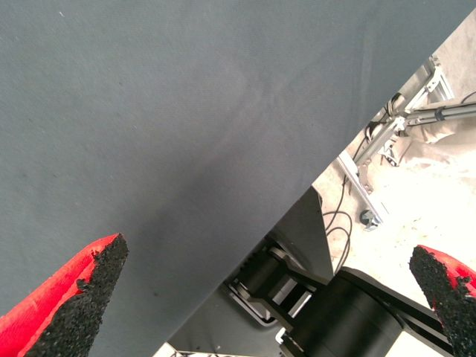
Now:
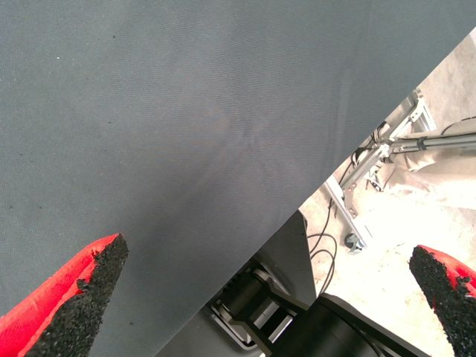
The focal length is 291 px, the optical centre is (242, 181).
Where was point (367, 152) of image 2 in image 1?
[381, 126]
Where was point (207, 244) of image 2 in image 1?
[229, 211]
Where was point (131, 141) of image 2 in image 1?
[144, 103]
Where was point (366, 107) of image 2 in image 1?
[391, 62]
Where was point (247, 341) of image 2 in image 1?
[266, 318]
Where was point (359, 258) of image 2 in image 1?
[375, 234]
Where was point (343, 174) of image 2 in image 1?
[356, 150]
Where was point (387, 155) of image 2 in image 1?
[402, 128]
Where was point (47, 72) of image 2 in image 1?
[51, 29]
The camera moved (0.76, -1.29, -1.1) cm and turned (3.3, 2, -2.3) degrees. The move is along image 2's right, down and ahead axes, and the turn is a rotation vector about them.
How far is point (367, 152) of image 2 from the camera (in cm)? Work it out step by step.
In image 1: (381, 126)
Lens distortion: small
Corrected for the turn = (381, 126) rotated by (-3.3, -2, 2.3) degrees = (369, 149)
Parallax in y = 149 - 152 = -3 px, too small to triangulate
Estimated depth ≈ 128.5 cm
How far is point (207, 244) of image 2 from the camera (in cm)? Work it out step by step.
In image 1: (229, 211)
Lens distortion: small
Corrected for the turn = (229, 211) rotated by (-3.3, -2, 2.3) degrees = (217, 227)
Parallax in y = 227 - 244 = -17 px
Pixels from centre = 227 - 181 = 46 px
Depth = (focal length * move down - pixels from centre * move ahead) / parallax = (291 * (-1.29) - 46 * (-1.1)) / (-17) = (-375.39 - (-50.6)) / (-17) = -324.79 / (-17) = 19.1 cm
